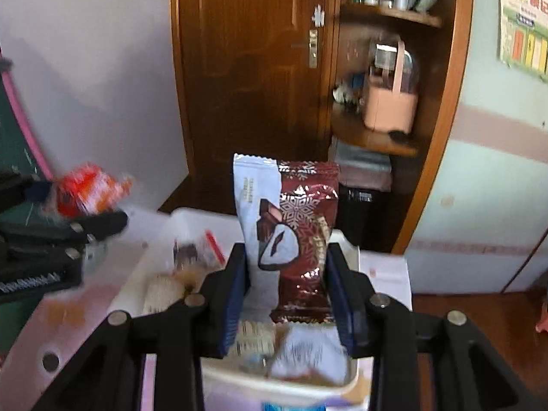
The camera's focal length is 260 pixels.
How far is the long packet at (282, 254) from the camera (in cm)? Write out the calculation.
Physical size: about 7.7 cm
Edge pixels: (280, 322), (286, 161)
Apparent size = sqrt((286 - 280)^2 + (322 - 161)^2) = 161 px
Depth = focal length * physical size / apparent size = 260 * 7.7 / 161 = 12.4 cm
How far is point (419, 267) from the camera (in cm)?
97.2
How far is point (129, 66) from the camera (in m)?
0.988
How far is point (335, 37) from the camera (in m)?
1.107
